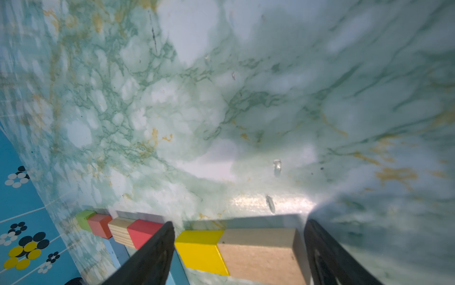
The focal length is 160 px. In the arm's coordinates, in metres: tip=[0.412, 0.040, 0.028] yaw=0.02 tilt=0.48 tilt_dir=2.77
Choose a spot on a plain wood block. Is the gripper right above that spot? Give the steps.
Plain wood block: at (260, 256)
Going straight down, the gripper lands at: (250, 208)
Error right in the image ≈ 0.013 m
Error up in the image ≈ -0.021 m
Image right, in the arm's axes = (cos(yaw), sin(yaw)) = (cos(0.02), sin(0.02)) = (1.000, 0.020)
Image up, in the arm's axes = (-sin(yaw), cos(yaw)) = (-0.020, 1.000)
Move = error right × image right + error up × image up = 0.013 × (1.000, 0.020) + (-0.021) × (-0.020, 1.000) = (0.013, -0.021) m
Goal = tip + move = (0.412, 0.040) + (0.013, -0.021) = (0.425, 0.019) m
Distance to move = √(0.013² + (-0.021)²) = 0.025 m
Lined up (within 0.02 m)? 0.025 ≥ 0.02, so no
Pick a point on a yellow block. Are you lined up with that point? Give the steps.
Yellow block: at (199, 252)
Going straight down, the gripper lands at: (250, 208)
Error right in the image ≈ -0.039 m
Error up in the image ≈ -0.045 m
Image right, in the arm's axes = (cos(yaw), sin(yaw)) = (cos(0.02), sin(0.02)) = (1.000, 0.020)
Image up, in the arm's axes = (-sin(yaw), cos(yaw)) = (-0.020, 1.000)
Move = error right × image right + error up × image up = -0.039 × (1.000, 0.020) + (-0.045) × (-0.020, 1.000) = (-0.038, -0.046) m
Goal = tip + move = (0.412, 0.040) + (-0.038, -0.046) = (0.374, -0.006) m
Distance to move = √((-0.038)² + (-0.046)²) = 0.060 m
Lined up (within 0.02 m)? 0.060 ≥ 0.02, so no
